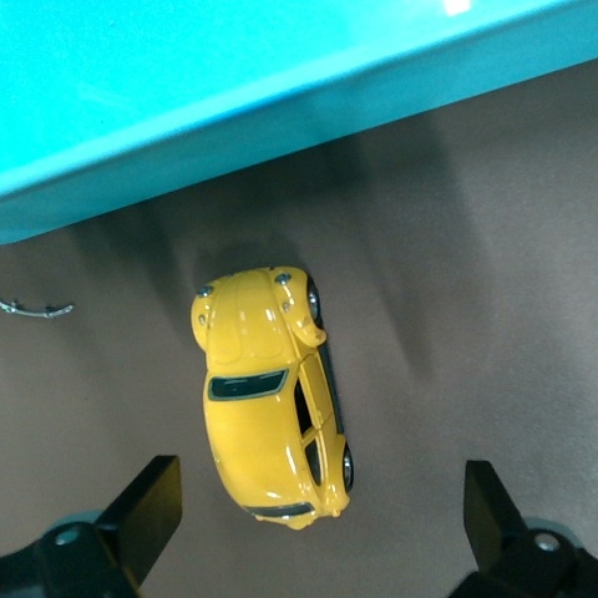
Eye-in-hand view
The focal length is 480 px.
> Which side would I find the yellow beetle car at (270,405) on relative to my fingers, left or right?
left
